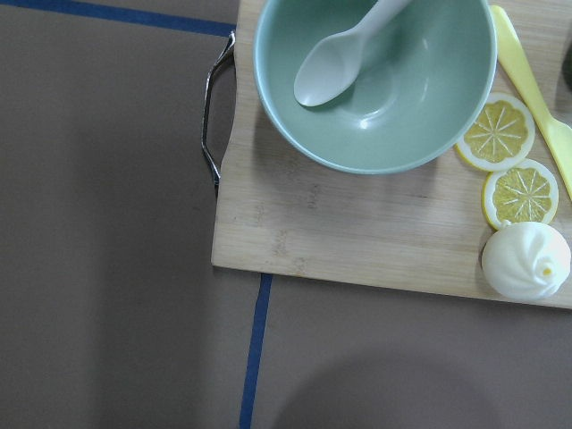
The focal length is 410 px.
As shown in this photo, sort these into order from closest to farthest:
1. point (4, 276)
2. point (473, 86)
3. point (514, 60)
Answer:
point (473, 86), point (514, 60), point (4, 276)

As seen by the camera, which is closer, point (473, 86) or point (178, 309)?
point (473, 86)

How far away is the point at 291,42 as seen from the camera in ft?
0.863

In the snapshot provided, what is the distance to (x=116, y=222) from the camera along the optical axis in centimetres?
32.2

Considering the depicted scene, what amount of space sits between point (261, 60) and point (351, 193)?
0.122m

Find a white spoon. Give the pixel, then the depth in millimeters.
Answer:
(343, 58), 267 millimeters

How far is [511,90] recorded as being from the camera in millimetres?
310

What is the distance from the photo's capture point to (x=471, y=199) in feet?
1.035

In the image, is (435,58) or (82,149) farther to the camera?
(82,149)

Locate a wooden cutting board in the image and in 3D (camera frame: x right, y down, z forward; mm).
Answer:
(358,241), at (55, 22, 316)

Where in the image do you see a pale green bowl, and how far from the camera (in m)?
[384, 97], 0.286 m

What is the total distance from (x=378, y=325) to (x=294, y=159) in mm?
149

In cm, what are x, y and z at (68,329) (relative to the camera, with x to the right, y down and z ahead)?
(-17.4, 9.3, 32.9)

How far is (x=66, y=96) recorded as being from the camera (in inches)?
12.36

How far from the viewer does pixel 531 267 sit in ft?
0.937

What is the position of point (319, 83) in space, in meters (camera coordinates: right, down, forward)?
(0.022, -0.086, 0.275)

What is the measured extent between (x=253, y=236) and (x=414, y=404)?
0.626 feet

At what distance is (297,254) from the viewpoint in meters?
0.315

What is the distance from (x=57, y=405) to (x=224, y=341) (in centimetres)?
14.6

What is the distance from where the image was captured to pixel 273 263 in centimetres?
31.5
